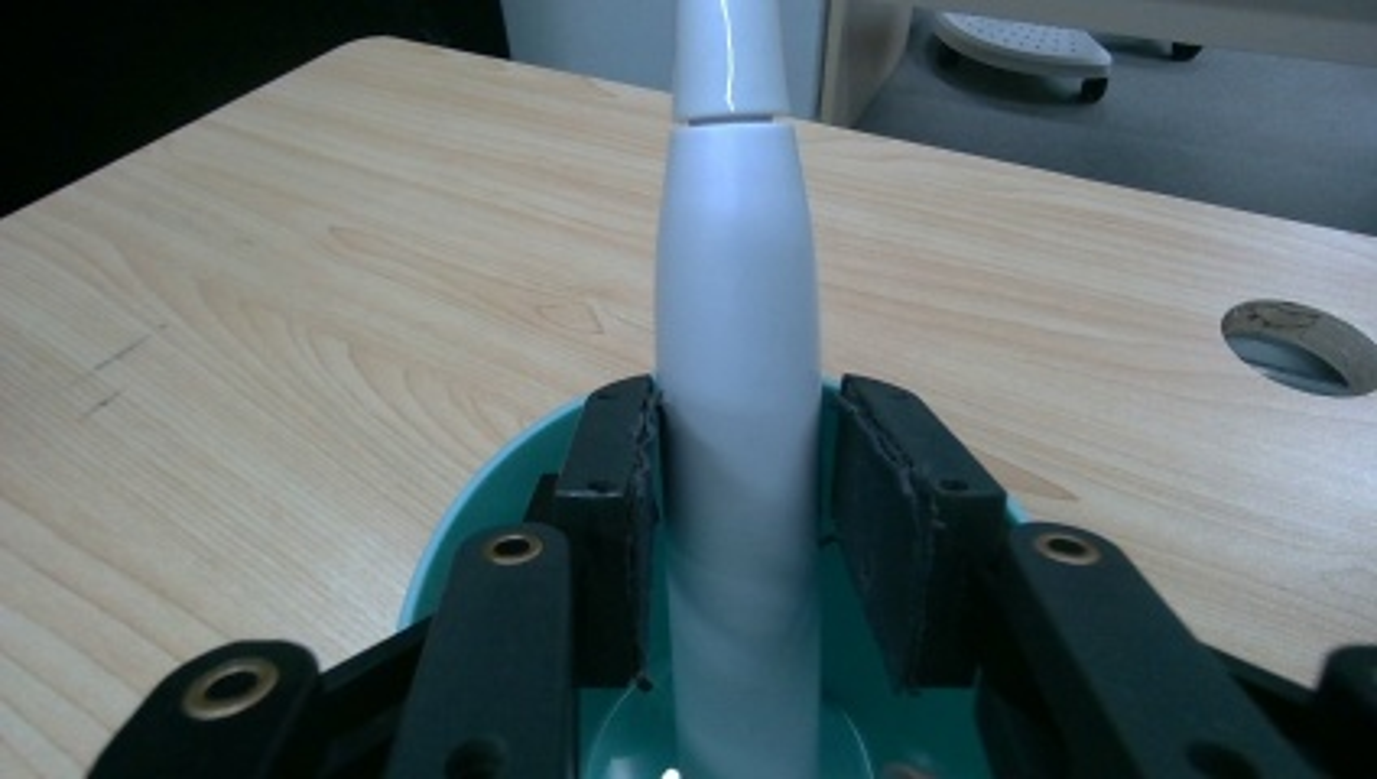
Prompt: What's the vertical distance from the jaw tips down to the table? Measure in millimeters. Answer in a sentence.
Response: The fingertips are 99 mm off the table.

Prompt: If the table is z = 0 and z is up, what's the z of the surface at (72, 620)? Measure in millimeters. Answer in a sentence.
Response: The surface at (72, 620) is 0 mm above the table.

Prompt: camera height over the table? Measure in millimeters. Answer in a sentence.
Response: The camera is 187 mm above the table.

